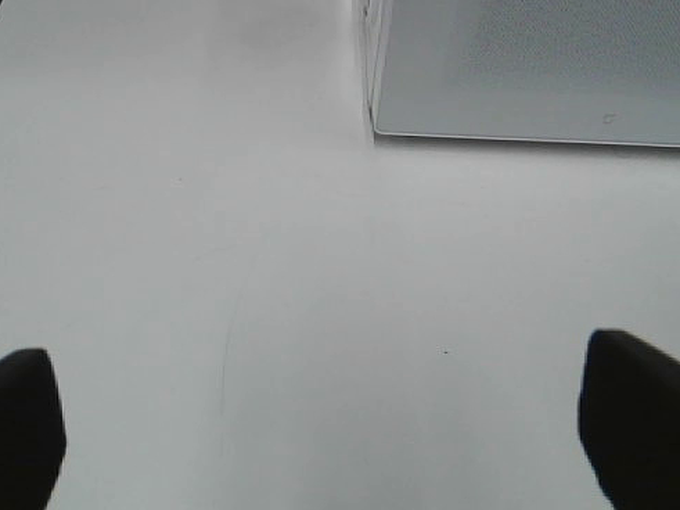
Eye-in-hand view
whether the spot at pixel <43, 391> is farther from the viewer than the spot at pixel <474, 185>
Write 1 for yes and 0 for no.
0
What's the distance between the spot at pixel <583, 269> and the spot at pixel <625, 47> in cm?
Between the spot at pixel <583, 269> and the spot at pixel <625, 47>, the distance is 15.5 cm.
Please tell me the depth of the spot at pixel <625, 47> as seen from the camera. Measure in cm.
From the viewpoint of this photo, the spot at pixel <625, 47> is 47.7 cm away.
So how far away from us is the spot at pixel <657, 185> in this picture in cm?
The spot at pixel <657, 185> lies at roughly 53.5 cm from the camera.
The spot at pixel <657, 185> to the spot at pixel <43, 391>, how far in cm?
The straight-line distance between the spot at pixel <657, 185> and the spot at pixel <43, 391> is 51.9 cm.
